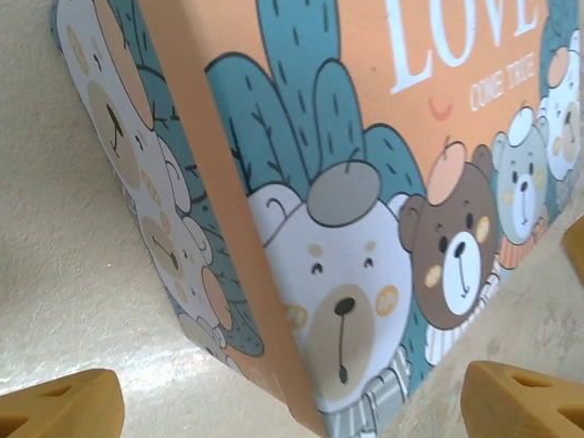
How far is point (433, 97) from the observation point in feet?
0.350

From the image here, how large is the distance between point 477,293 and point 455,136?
52mm

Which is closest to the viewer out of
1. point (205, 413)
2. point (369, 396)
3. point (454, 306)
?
point (369, 396)

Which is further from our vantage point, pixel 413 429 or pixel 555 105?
pixel 413 429

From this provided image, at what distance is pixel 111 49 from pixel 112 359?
95 mm

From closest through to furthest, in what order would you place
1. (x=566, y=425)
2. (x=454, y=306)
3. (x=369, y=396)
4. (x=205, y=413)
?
(x=566, y=425)
(x=369, y=396)
(x=454, y=306)
(x=205, y=413)

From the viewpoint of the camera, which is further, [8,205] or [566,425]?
[8,205]

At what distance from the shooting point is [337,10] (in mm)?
82

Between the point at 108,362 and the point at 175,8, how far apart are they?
0.112 meters

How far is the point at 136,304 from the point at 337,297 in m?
0.078

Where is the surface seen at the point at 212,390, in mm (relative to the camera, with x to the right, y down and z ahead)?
(-31, 66, 161)

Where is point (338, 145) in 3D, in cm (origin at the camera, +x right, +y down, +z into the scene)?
(0.9, -1.5, 8.5)

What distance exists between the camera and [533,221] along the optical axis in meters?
0.161

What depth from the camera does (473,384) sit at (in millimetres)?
88

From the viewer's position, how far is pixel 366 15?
0.087 m

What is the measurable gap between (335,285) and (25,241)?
8.7cm

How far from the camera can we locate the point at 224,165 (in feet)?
0.241

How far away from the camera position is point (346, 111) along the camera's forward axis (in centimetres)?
8.6

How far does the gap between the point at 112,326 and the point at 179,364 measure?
0.100ft

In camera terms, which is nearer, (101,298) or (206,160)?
(206,160)

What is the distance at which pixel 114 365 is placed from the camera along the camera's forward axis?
135 millimetres

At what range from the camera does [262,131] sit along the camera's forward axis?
0.072 metres

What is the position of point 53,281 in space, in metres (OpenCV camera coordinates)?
(-0.069, 0.018, 0.120)
